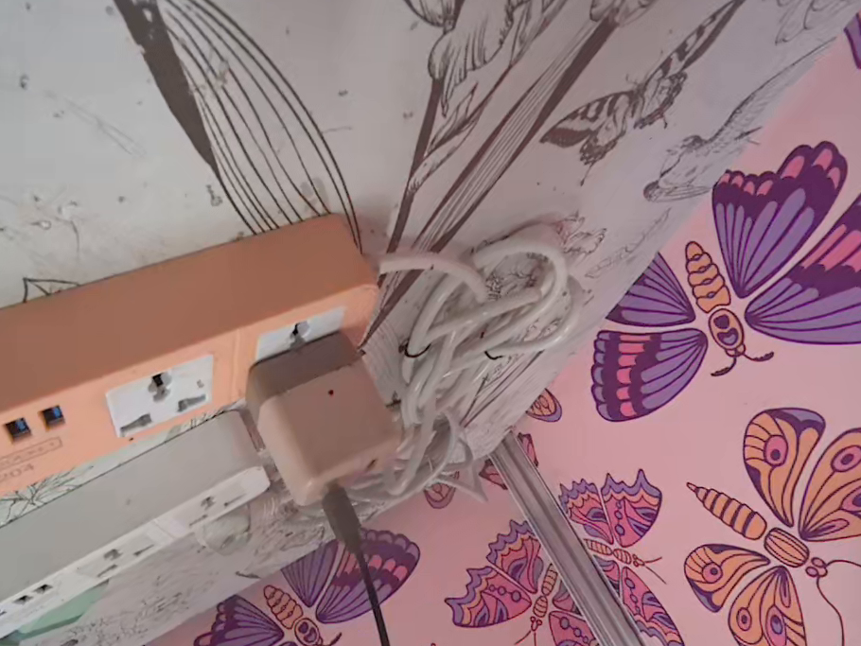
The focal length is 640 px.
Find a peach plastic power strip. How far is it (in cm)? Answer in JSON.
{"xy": [5, 397], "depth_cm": 17.5}
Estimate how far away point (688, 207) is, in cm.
44.3
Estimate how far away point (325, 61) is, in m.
0.175
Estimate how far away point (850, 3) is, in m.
0.317
